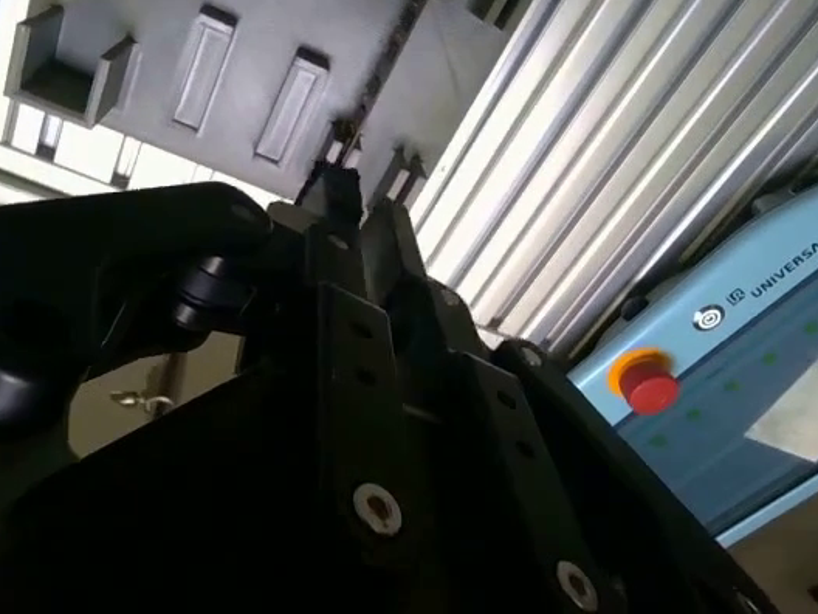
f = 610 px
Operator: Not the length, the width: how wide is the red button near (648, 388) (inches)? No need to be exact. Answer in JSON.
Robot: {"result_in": 1}
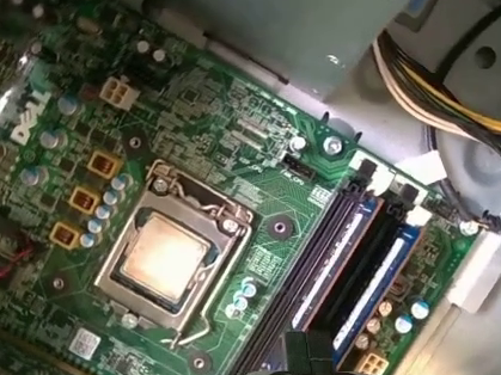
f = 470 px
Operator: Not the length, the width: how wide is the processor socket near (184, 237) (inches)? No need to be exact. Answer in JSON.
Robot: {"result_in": 2}
